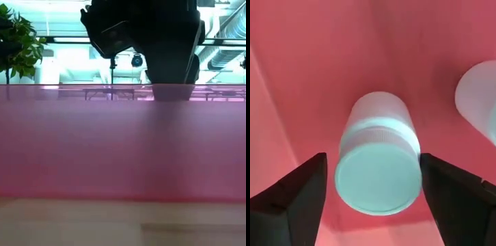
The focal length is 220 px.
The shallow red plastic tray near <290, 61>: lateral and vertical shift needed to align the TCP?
Left by 5.4cm and up by 4.2cm.

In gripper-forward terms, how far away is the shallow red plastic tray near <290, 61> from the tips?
Roughly 5.6cm.

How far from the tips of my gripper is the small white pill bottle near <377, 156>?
Roughly 2.4cm.

